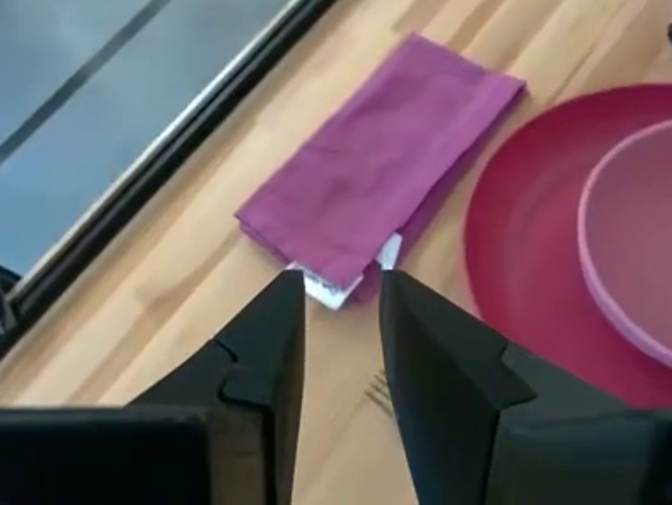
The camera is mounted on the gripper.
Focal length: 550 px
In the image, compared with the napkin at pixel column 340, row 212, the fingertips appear lower.
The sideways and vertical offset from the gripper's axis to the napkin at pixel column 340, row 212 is 1.8 cm to the right and 9.7 cm down.
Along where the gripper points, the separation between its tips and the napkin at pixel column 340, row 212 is 30.0 cm.
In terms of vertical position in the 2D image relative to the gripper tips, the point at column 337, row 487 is further down.
